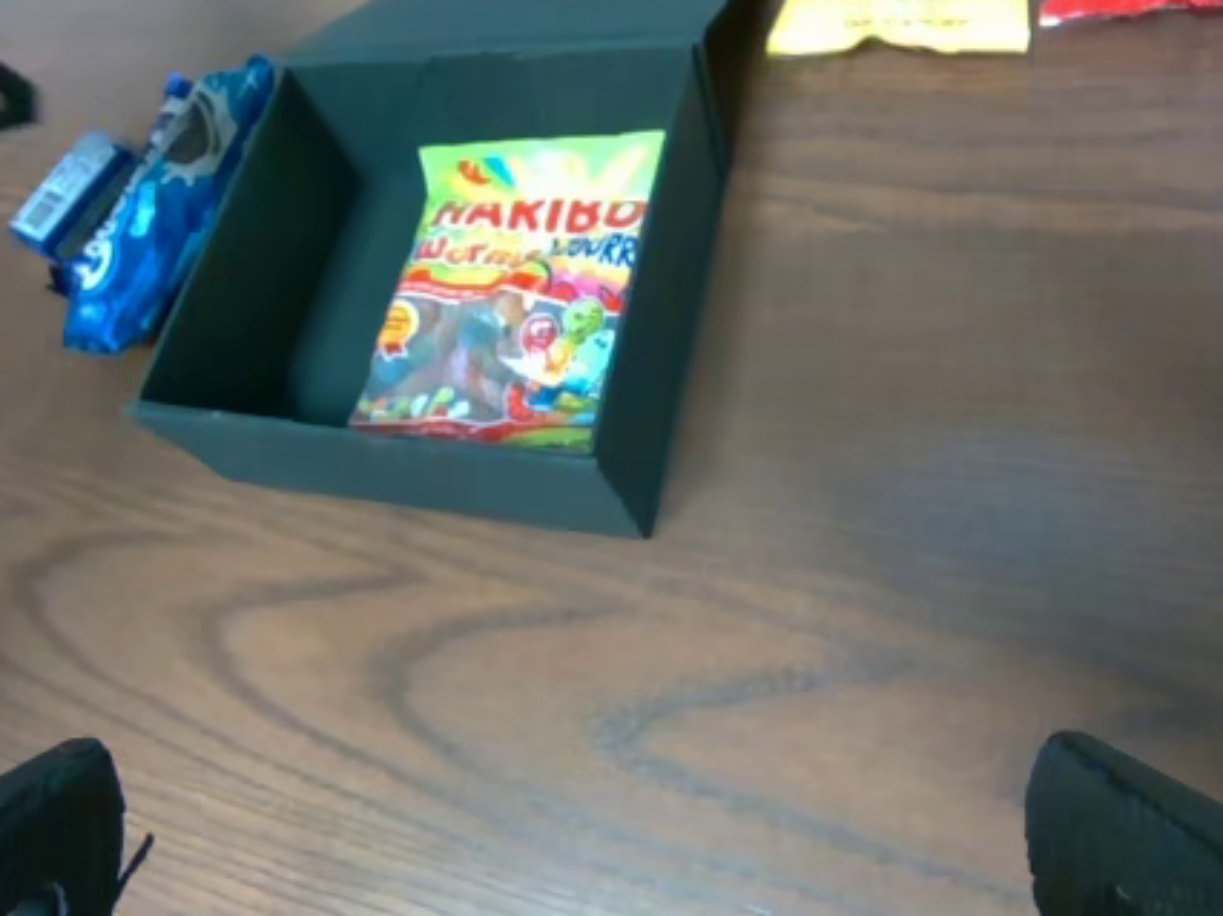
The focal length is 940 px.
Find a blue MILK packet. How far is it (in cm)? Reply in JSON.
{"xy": [124, 277], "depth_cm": 46.8}
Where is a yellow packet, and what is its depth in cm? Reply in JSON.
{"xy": [943, 4], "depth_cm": 41.0}
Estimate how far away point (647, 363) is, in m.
0.343
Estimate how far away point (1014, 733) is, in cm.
30.4
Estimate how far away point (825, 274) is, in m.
0.393
